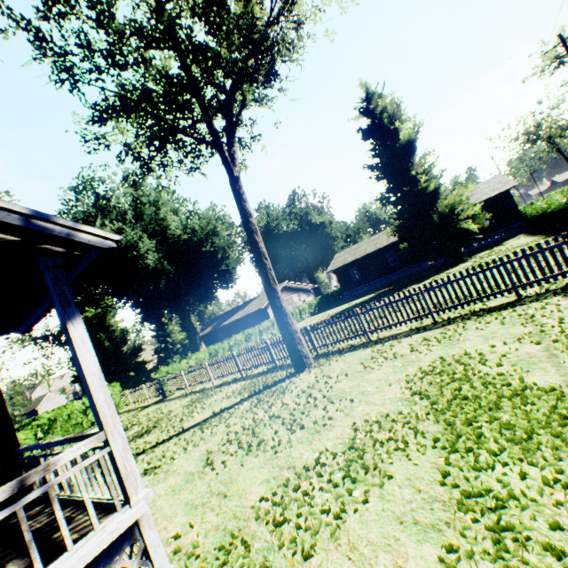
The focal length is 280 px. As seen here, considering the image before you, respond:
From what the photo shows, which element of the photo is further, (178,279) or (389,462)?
(178,279)

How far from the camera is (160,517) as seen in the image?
513cm

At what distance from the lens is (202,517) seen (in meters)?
4.57

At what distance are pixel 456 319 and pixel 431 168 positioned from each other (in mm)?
24087

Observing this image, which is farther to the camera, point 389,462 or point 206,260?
point 206,260

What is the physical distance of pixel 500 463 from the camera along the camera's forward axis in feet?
10.5

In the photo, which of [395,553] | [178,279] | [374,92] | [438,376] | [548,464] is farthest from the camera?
[178,279]

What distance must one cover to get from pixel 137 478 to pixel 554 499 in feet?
14.9

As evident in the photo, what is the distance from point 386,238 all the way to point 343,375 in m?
30.3

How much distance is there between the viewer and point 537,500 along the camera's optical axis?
266 centimetres

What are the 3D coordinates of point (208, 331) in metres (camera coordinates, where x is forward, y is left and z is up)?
(46.34, 12.38, -7.75)

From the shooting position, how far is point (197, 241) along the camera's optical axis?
31.7 m

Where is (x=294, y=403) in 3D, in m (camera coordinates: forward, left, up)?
(8.01, -0.29, -3.37)

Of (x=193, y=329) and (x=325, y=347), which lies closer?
(x=325, y=347)

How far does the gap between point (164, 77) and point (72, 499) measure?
458 inches

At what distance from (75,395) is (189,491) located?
92083 mm

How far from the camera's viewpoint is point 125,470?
3.62m

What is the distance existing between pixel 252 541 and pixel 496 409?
379 centimetres

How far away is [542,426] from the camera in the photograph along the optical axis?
3.46 meters

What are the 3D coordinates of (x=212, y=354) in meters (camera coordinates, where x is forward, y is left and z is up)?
(23.30, 5.86, -5.79)

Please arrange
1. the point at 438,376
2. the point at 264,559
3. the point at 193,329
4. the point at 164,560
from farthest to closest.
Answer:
1. the point at 193,329
2. the point at 438,376
3. the point at 164,560
4. the point at 264,559

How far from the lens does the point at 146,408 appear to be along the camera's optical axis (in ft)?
61.0

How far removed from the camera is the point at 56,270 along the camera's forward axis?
386cm
